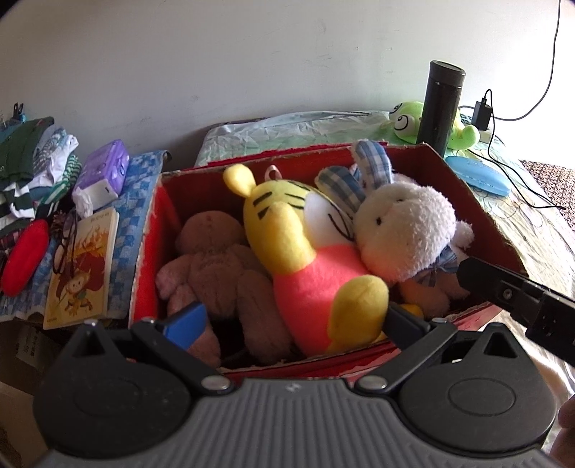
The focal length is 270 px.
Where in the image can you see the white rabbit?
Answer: (403, 230)
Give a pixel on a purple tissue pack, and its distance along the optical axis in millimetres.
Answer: (104, 173), 384 millimeters
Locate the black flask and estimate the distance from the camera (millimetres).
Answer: (438, 108), 342 millimeters
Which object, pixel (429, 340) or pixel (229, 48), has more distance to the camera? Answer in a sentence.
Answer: Of pixel (429, 340) and pixel (229, 48), the more remote from the camera is pixel (229, 48).
